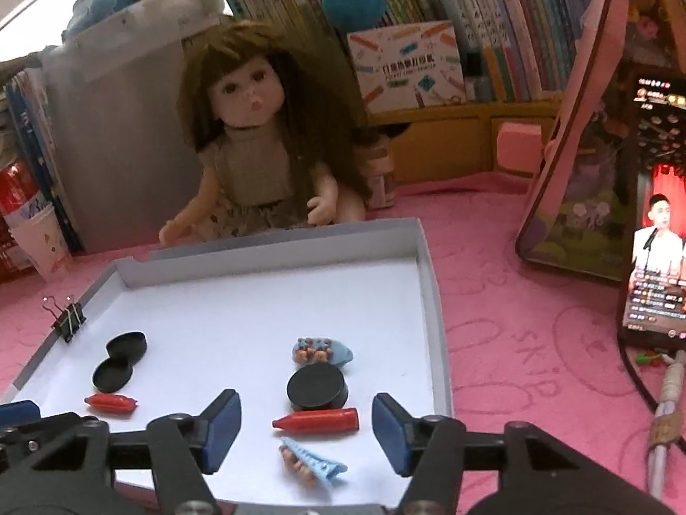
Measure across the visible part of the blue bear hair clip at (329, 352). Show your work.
Real size ≈ 3.8 cm
Edge pixels: (293, 350), (352, 354)
Size in pixels = √((352 - 293)² + (354 - 350)²) = 59 px
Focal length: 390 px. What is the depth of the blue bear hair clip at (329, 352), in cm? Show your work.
Depth = focal length · real size / size in pixels = 390 · 3.8 / 59 = 25.1 cm
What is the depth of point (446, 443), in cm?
8.1
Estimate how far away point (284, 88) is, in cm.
32.0
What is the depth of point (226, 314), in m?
0.30
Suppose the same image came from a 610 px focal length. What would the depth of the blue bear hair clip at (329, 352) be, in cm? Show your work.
Depth = focal length · real size / size in pixels = 610 · 3.8 / 59 = 39.3 cm
